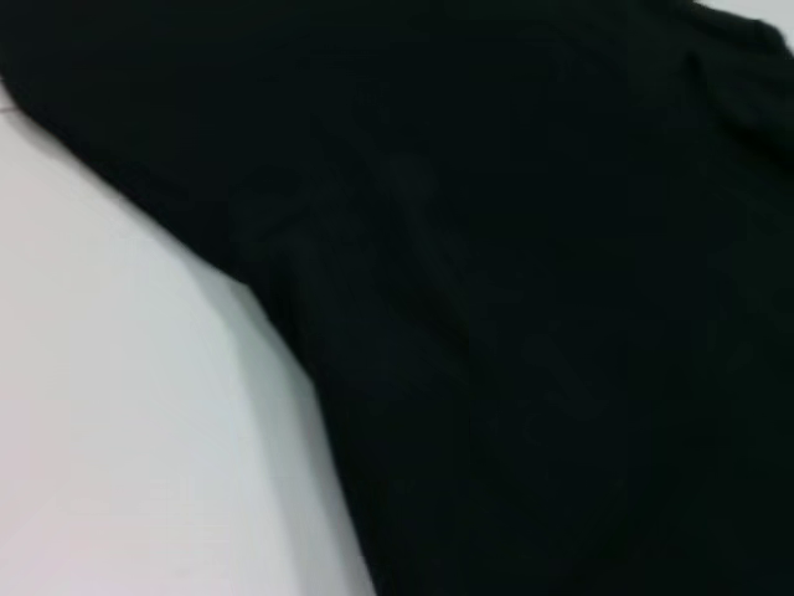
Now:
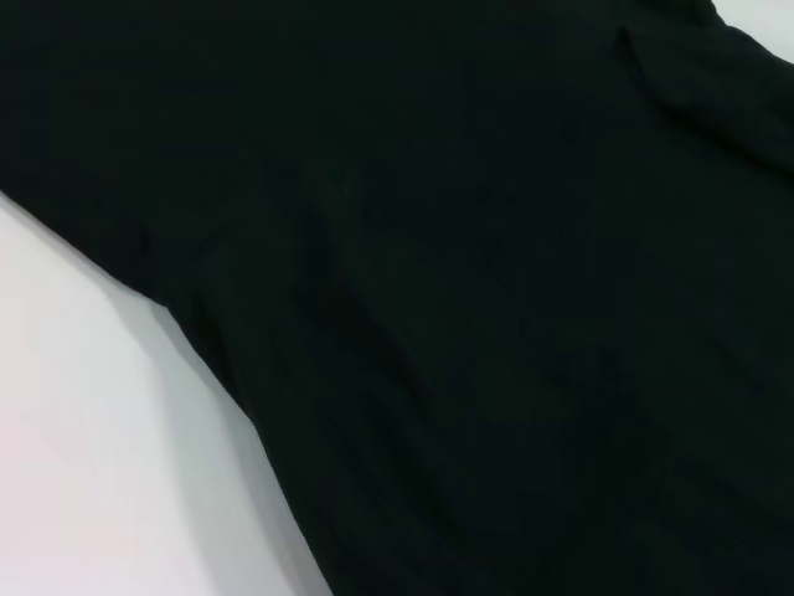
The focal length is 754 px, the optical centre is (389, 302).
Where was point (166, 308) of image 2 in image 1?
[246, 285]
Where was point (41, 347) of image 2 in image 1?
[125, 310]
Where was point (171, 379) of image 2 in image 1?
[245, 347]
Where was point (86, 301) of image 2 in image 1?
[168, 272]
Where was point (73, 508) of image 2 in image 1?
[150, 457]
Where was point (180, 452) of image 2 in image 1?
[252, 414]
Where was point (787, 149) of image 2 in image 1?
out of view
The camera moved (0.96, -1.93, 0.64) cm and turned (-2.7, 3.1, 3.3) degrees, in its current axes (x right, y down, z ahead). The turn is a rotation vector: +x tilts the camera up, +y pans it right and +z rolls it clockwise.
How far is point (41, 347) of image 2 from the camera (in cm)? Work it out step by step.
Same point in image 1: (125, 310)
Lens distortion: small
Corrected for the turn = (125, 310) rotated by (2.7, -3.1, -3.3) degrees = (78, 291)
Parallax in y = 291 - 347 = -56 px
Pixels from centre = 291 - 302 = -11 px
Depth = (focal length * move down - pixels from centre * move ahead) / parallax = (754 * (-1.93) - (-11) * 0.64) / (-56) = (-1455.22 - (-7.04)) / (-56) = -1448.18 / (-56) = 25.9 cm
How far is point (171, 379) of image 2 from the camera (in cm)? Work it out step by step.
Same point in image 1: (245, 347)
Lens distortion: small
Corrected for the turn = (245, 347) rotated by (2.7, -3.1, -3.3) degrees = (204, 321)
Parallax in y = 321 - 379 = -58 px
Pixels from centre = 321 - 302 = 19 px
Depth = (focal length * move down - pixels from centre * move ahead) / parallax = (754 * (-1.93) - 19 * 0.64) / (-58) = (-1455.22 - 12.16) / (-58) = -1467.38 / (-58) = 25.3 cm
